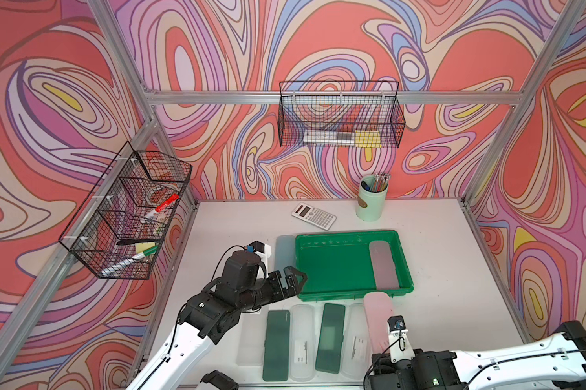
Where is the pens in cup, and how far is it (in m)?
(379, 183), 1.071 m
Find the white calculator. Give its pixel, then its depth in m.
(313, 216), 1.158 m
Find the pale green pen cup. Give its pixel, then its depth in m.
(370, 205), 1.098 m
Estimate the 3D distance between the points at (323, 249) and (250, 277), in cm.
53.3
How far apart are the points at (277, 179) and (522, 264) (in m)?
0.93
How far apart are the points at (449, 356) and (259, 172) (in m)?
0.93
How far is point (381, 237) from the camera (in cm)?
106.0
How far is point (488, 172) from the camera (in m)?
1.13
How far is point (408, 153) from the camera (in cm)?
111.1
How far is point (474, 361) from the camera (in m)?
0.46
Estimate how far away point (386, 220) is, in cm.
116.9
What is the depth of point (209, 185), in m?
1.21
